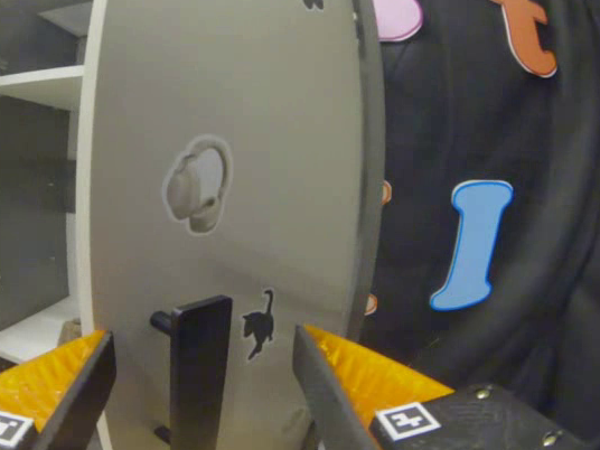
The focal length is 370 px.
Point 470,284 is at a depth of 70.2 centimetres.
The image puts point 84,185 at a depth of 11.9 centimetres.
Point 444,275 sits 69.3 centimetres from the camera.
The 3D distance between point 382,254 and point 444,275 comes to 15.3 centimetres.
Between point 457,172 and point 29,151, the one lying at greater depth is point 457,172.
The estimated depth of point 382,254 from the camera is 68.1 centimetres.
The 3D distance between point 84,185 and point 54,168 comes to 54.8 centimetres.
